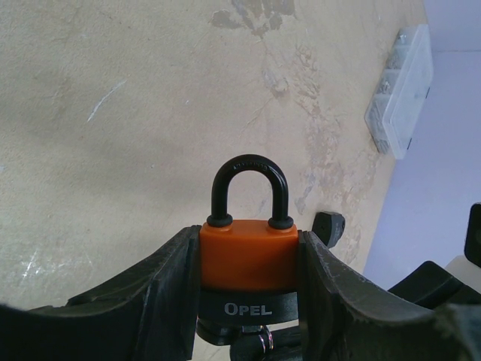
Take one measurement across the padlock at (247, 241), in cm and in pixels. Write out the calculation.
True size ≈ 7.2 cm
Opposite edges: (247, 326), (249, 154)
Size in pixels = √((249 − 247)² + (326 − 154)²) = 172 px
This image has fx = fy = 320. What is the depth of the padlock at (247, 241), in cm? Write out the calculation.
Depth = focal length × true size / size in pixels = 320 × 7.2 / 172 = 13.4 cm
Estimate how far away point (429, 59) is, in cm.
60.5
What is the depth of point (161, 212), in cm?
26.0
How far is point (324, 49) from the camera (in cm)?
39.5
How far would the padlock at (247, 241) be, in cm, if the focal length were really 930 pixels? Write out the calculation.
Depth = focal length × true size / size in pixels = 930 × 7.2 / 172 = 38.9 cm
